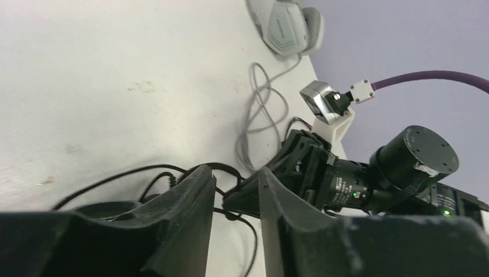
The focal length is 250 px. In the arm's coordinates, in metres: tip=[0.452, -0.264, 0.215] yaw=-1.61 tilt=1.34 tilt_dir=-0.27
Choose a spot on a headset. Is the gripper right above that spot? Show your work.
Headset: at (290, 23)
Spot straight below the gripper: (119, 199)
Error right in the picture ~ 0.236 m
Error up in the picture ~ 0.365 m
Picture right, in the arm's axes = (cos(yaw), sin(yaw)) = (cos(-1.61), sin(-1.61)) = (-0.039, -0.999)
Picture up, in the arm's axes = (-sin(yaw), cos(yaw)) = (0.999, -0.039)
Move = error right * picture right + error up * picture up = 0.236 * (-0.039, -0.999) + 0.365 * (0.999, -0.039) = (0.355, -0.250) m
Goal = tip + move = (0.452, -0.264) + (0.355, -0.250) = (0.807, -0.514) m
Distance to move = sqrt(0.355**2 + (-0.250)**2) = 0.434 m
Lined up (within 0.02 m)? 0.434 >= 0.02, so no
